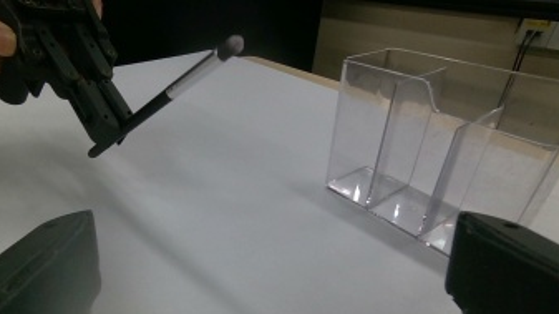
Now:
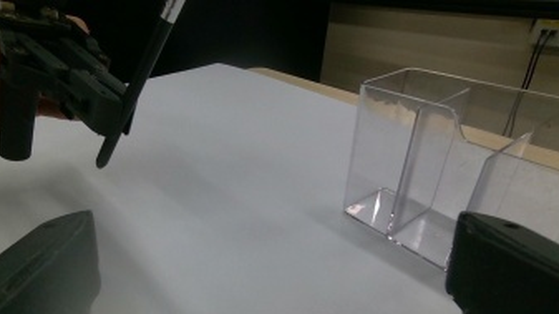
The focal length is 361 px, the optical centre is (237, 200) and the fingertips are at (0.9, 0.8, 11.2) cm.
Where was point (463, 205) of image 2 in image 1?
[436, 178]
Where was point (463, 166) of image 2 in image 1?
[436, 137]
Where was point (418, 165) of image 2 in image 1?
[396, 138]
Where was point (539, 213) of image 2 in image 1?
[504, 180]
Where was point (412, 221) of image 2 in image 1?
[390, 196]
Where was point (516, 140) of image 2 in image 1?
[488, 113]
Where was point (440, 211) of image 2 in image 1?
[417, 188]
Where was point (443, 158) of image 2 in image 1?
[419, 131]
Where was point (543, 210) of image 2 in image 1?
[507, 177]
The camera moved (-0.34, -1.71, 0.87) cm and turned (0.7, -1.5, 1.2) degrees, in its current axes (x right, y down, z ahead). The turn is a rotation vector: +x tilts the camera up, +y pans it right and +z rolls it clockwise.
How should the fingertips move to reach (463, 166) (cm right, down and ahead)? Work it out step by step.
Match in image 1: (436, 137)
Lens distortion: small
Without the rotation = (436, 137) rotated by (-0.7, 1.5, -1.2) degrees = (447, 136)
Shift in y = 136 - 166 = -30 px
Pixels from centre = 136 - 200 = -64 px
Depth = (focal length × move down - pixels from centre × move ahead) / shift = (361 × (-1.71) - (-64) × 0.87) / (-30) = (-617.31 - (-55.68)) / (-30) = -561.63 / (-30) = 18.7 cm
Right of the camera = (x - centre x) × depth / focal length = (463 - 237) × 18.7 / 361 = 11.7 cm
Down from the camera = (y - centre y) × depth / focal length = (166 - 200) × 18.7 / 361 = -1.8 cm
From the fingertips = (right, down, depth) - fingertips = (11.7, -1.8, 18.7) - (0.9, 0.8, 11.2) = (10.8, -2.6, 7.5) cm
Between the fingers? no
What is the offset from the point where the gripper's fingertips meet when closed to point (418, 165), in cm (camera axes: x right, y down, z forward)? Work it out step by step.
Match in image 1: (396, 138)
Lens distortion: small
Without the rotation = (396, 138) rotated by (-0.7, 1.5, -1.2) degrees = (406, 138)
Shift in y = 138 - 165 = -27 px
Pixels from centre = 138 - 200 = -62 px
Depth = (focal length × move down - pixels from centre × move ahead) / shift = (361 × (-1.71) - (-62) × 0.87) / (-27) = (-617.31 - (-53.94)) / (-27) = -563.37 / (-27) = 20.9 cm
Right of the camera = (x - centre x) × depth / focal length = (418 - 237) × 20.9 / 361 = 10.5 cm
Down from the camera = (y - centre y) × depth / focal length = (165 - 200) × 20.9 / 361 = -2.0 cm
From the fingertips = (right, down, depth) - fingertips = (10.5, -2.0, 20.9) - (0.9, 0.8, 11.2) = (9.6, -2.8, 9.7) cm
Between the fingers? no
